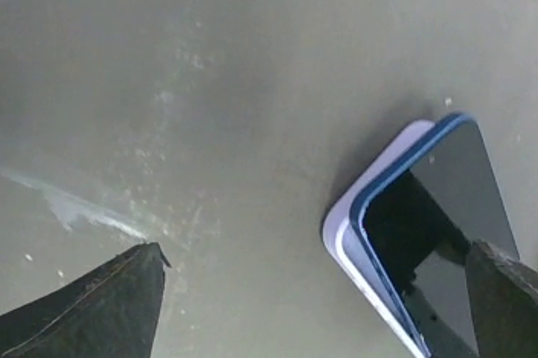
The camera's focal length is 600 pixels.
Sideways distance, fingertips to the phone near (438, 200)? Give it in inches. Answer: 2.2 inches right
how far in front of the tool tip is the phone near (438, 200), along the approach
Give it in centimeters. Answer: 8.5 centimeters
